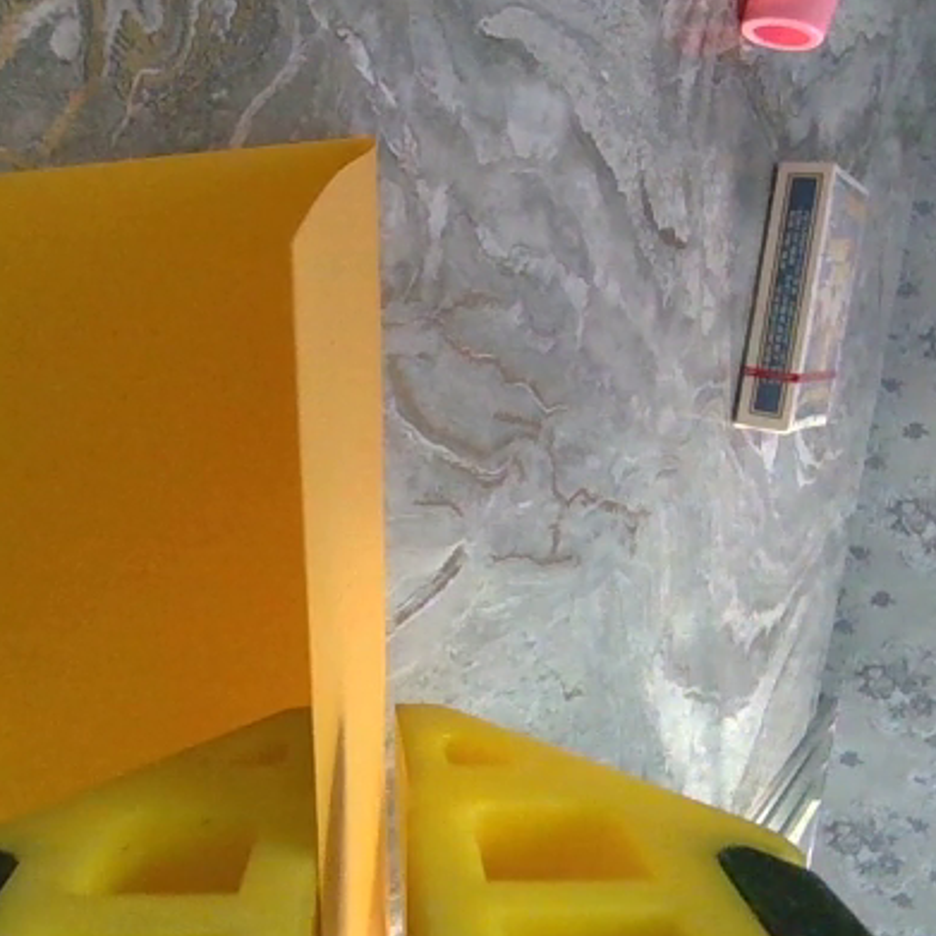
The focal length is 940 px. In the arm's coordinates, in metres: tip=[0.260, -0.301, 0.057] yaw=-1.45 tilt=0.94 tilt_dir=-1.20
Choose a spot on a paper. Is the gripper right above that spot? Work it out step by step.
Paper: pixel (10, 451)
Going straight down, the gripper lands at: (147, 658)
Gap right in the picture ≈ -0.013 m
Gap up in the picture ≈ 0.028 m
Picture right, in the arm's axes = (cos(yaw), sin(yaw)) = (cos(-1.45), sin(-1.45)) = (0.121, -0.993)
Picture up, in the arm's axes = (-sin(yaw), cos(yaw)) = (0.993, 0.121)
Move = gap right × picture right + gap up × picture up = -0.013 × (0.121, -0.993) + 0.028 × (0.993, 0.121) = (0.026, 0.016) m
New position = tip + move = (0.260, -0.301) + (0.026, 0.016) = (0.286, -0.285) m
Distance to move = √(0.026² + 0.016²) = 0.031 m
Lined up (within 0.02 m)? 0.031 ≥ 0.02, so no
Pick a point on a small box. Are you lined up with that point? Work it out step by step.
Small box: pixel (819, 211)
Going straight down, the gripper lands at: (147, 658)
Gap right in the picture ≈ 0.272 m
Gap up in the picture ≈ 0.043 m
Picture right, in the arm's axes = (cos(yaw), sin(yaw)) = (cos(-1.45), sin(-1.45)) = (0.121, -0.993)
Picture up, in the arm's axes = (-sin(yaw), cos(yaw)) = (0.993, 0.121)
Move = gap right × picture right + gap up × picture up = 0.272 × (0.121, -0.993) + 0.043 × (0.993, 0.121) = (0.076, -0.265) m
New position = tip + move = (0.260, -0.301) + (0.076, -0.265) = (0.336, -0.566) m
Distance to move = √(0.076² + (-0.265)²) = 0.276 m
Lined up (within 0.02 m)? 0.276 ≥ 0.02, so no
